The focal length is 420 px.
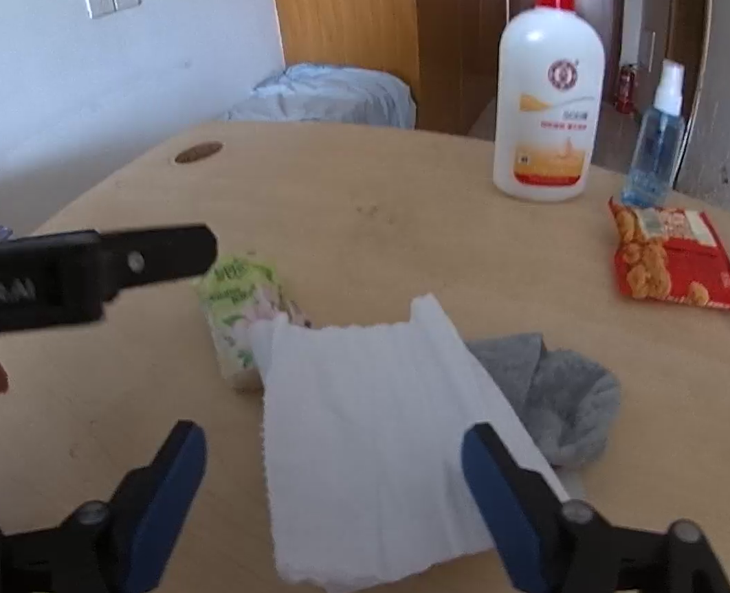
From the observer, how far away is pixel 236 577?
0.406ft

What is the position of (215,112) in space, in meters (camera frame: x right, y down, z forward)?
(-0.516, -0.660, 1.325)

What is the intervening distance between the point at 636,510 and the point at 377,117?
136.8 cm

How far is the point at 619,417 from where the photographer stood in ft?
0.535

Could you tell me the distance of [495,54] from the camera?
2.690 meters

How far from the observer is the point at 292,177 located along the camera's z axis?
13.86 inches

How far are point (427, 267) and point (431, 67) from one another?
1554 mm

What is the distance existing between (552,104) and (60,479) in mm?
363

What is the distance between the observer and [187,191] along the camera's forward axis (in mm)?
356

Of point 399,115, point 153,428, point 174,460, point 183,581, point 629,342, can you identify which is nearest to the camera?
point 174,460

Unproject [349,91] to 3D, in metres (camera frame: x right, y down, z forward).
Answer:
(-0.042, -0.693, 1.306)

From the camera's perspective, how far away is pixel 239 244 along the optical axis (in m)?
0.281

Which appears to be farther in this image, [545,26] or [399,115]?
[399,115]

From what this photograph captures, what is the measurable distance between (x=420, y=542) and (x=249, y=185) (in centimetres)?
32.1

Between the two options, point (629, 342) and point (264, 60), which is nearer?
point (629, 342)

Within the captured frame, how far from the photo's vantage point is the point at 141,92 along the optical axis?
3.334 feet

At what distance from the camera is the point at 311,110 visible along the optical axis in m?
1.218

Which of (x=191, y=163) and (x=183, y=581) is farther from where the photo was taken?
(x=191, y=163)

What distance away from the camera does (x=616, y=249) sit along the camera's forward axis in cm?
25.5

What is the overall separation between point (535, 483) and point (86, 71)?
1256 mm

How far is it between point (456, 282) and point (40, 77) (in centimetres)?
111.2

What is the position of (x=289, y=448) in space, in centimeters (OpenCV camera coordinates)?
(-2.3, 4.7, 12.2)

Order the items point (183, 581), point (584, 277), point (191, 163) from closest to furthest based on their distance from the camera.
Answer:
point (183, 581) → point (584, 277) → point (191, 163)
